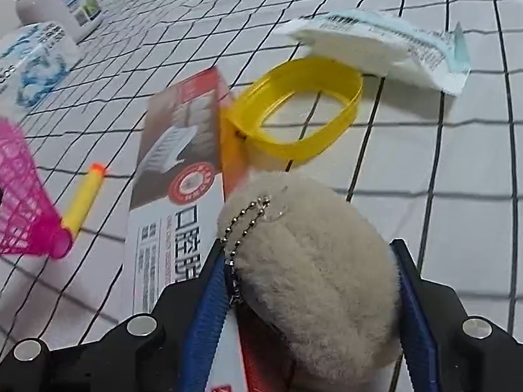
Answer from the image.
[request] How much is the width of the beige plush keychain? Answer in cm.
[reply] 3.6 cm.
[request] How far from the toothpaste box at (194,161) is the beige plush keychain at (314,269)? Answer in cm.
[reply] 11.0 cm.
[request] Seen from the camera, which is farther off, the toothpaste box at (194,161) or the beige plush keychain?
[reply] The toothpaste box.
